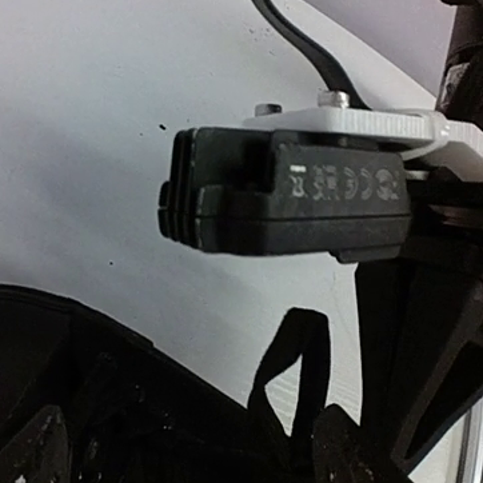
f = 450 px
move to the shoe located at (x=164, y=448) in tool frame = left: 1.2 cm, down: 6.2 cm, forward: 3.2 cm
